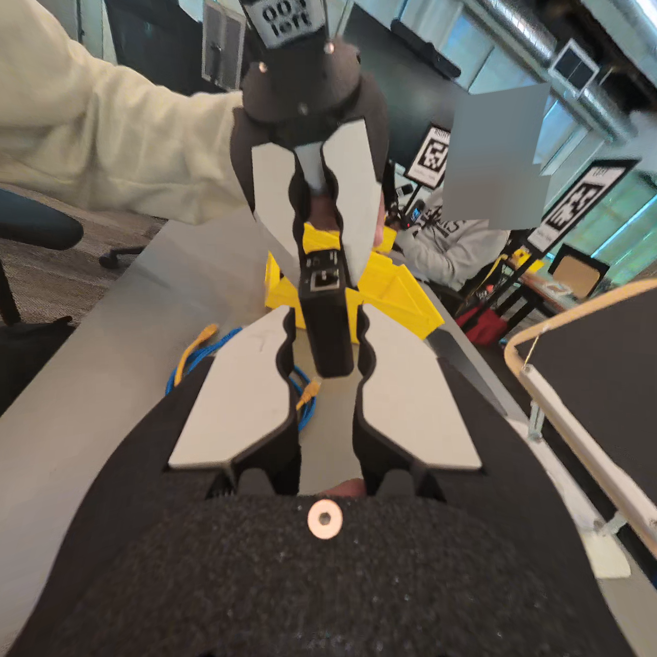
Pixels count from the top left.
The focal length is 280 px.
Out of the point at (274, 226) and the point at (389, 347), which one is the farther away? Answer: point at (274, 226)
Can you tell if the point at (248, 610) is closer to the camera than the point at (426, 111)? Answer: yes
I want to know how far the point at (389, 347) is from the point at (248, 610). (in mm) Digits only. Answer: 75
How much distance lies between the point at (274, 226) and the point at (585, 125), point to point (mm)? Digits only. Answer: 7192
